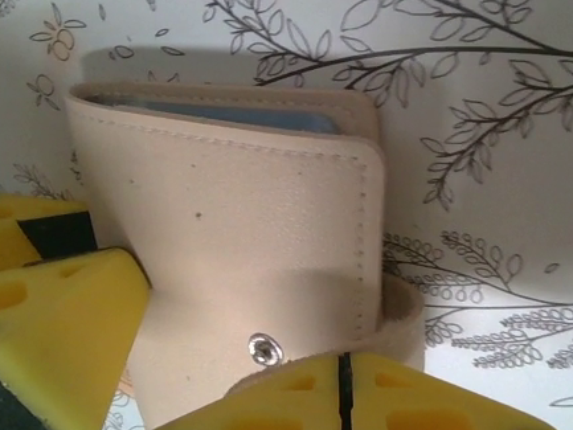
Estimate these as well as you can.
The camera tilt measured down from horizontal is 50 degrees.
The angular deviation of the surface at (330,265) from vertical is 81 degrees.
